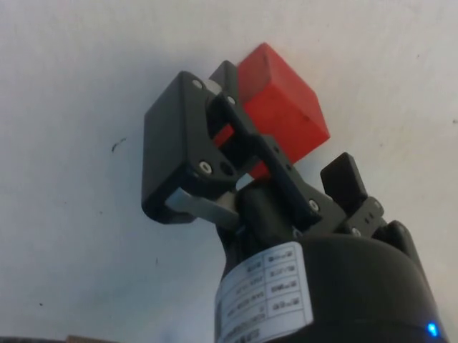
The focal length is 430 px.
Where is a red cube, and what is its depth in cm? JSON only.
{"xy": [283, 108], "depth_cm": 21.9}
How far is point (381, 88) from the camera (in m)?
0.27
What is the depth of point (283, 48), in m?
0.25
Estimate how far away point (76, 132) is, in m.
0.29
